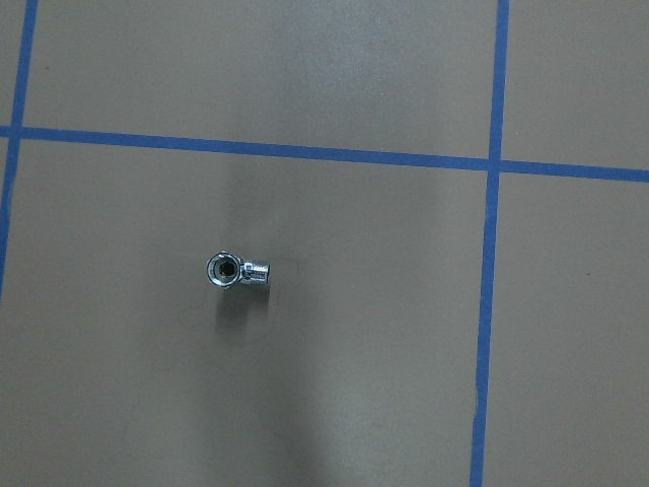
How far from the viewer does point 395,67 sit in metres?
0.394

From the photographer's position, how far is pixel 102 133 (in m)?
0.392

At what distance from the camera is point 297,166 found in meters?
0.390

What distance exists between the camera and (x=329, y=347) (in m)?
0.381

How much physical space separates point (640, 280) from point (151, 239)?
1.324ft

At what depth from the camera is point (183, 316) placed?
383 millimetres

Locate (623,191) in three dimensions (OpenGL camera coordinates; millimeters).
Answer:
(248, 42, -387)

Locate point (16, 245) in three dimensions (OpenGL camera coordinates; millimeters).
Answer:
(-255, -3, -387)

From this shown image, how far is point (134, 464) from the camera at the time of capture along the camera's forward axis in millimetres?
375

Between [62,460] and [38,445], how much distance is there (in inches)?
0.91

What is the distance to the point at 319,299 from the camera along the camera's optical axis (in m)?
0.383

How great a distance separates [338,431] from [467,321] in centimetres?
13.8

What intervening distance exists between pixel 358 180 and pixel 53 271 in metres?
0.263

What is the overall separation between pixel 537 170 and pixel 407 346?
0.181 m

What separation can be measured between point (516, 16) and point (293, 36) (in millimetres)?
190

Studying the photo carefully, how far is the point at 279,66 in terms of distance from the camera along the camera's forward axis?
395 mm

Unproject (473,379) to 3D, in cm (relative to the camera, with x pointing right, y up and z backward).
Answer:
(12.0, -11.2, -37.9)

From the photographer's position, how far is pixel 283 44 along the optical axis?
396 millimetres
